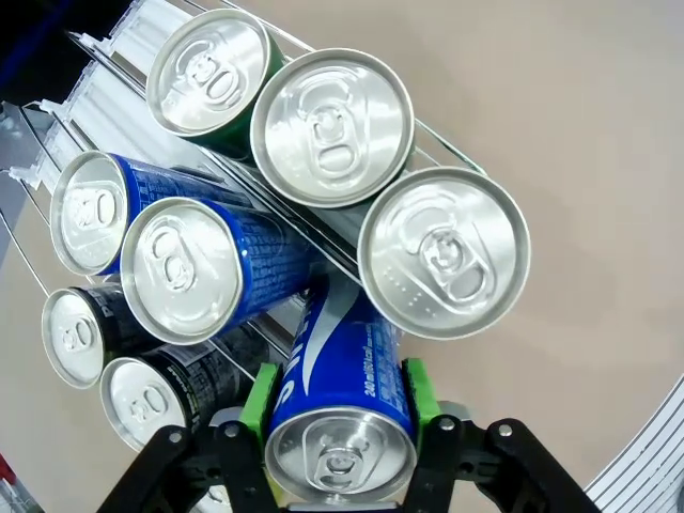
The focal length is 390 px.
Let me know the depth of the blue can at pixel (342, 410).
around 10.4 centimetres
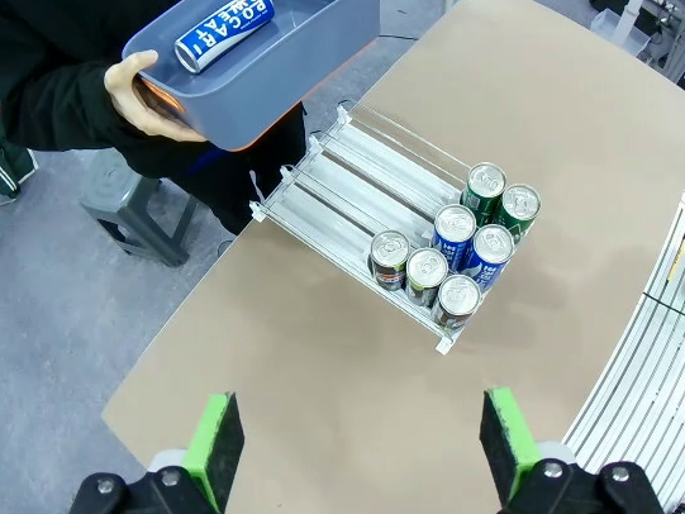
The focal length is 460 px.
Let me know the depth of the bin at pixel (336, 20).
around 44.2 centimetres
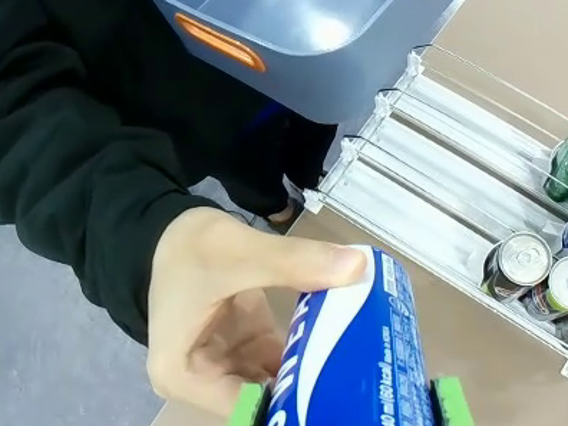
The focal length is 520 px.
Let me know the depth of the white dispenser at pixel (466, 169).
around 59.6 centimetres
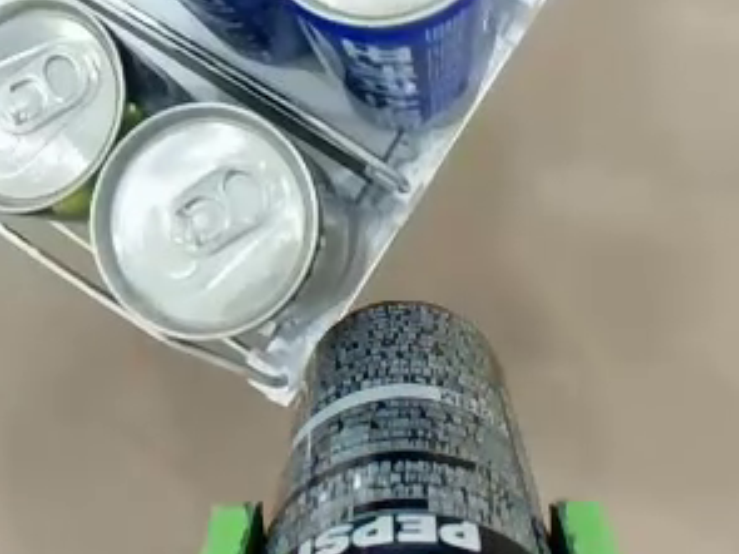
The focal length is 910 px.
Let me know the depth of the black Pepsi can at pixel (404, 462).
around 13.4 centimetres
